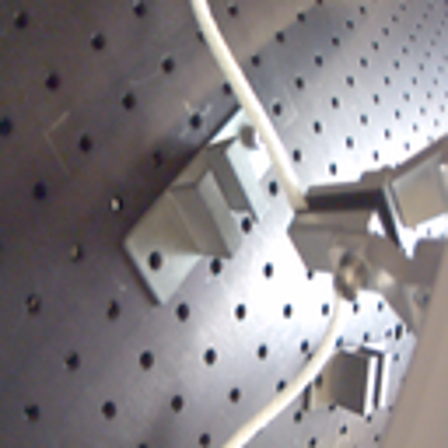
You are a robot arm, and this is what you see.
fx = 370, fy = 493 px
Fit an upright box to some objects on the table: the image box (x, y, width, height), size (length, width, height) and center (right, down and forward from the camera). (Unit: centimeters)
gray metal bracket: [122, 112, 148, 192]; [8.3, 3.2, 2.8]; [-0.4, -0.8, 16.9] cm

